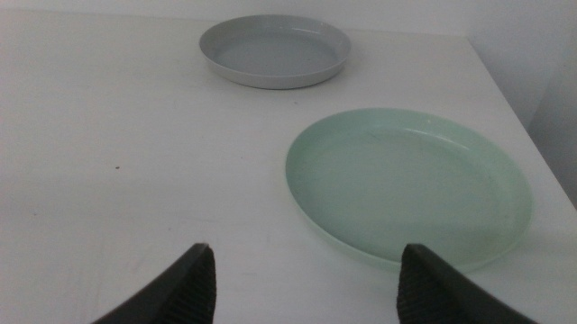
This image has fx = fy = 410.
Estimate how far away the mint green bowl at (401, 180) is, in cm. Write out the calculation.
Physical span ≈ 18.7 cm
Opposite edges: (289, 185), (530, 192)
Span in the image = √((530 - 289)² + (192 - 185)²) = 241 px
Depth = focal length × physical span / span in the image = 410 × 18.7 / 241 = 31.8 cm
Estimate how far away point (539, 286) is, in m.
0.27
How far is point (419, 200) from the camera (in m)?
0.32
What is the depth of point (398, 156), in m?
0.36
